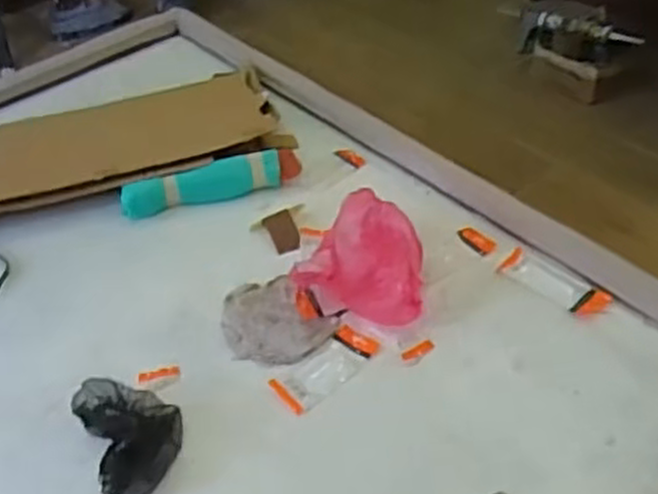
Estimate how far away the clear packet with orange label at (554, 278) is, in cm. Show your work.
Endpoints: (504, 258), (605, 311)
Actual span ~ 18.2 cm
Span in the image = sqrt((605 - 504)**2 + (311 - 258)**2) = 114 px
Focal length ~ 790 px
Distance = focal length * actual span / span in the image = 790 * 18.2 / 114 = 126.1 cm
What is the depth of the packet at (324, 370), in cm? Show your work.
Endpoints: (282, 402), (371, 335)
Actual span ~ 16.4 cm
Span in the image = sqrt((371 - 282)**2 + (402 - 335)**2) = 111 px
Distance = focal length * actual span / span in the image = 790 * 16.4 / 111 = 116.7 cm
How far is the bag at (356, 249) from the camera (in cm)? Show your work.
Endpoints: (368, 188), (369, 322)
Actual span ~ 21.3 cm
Span in the image = sqrt((369 - 368)**2 + (322 - 188)**2) = 134 px
Distance = focal length * actual span / span in the image = 790 * 21.3 / 134 = 125.6 cm
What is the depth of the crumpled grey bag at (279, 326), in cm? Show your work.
Endpoints: (220, 321), (339, 321)
Actual span ~ 18.5 cm
Span in the image = 339 - 220 = 119 px
Distance = focal length * actual span / span in the image = 790 * 18.5 / 119 = 122.8 cm
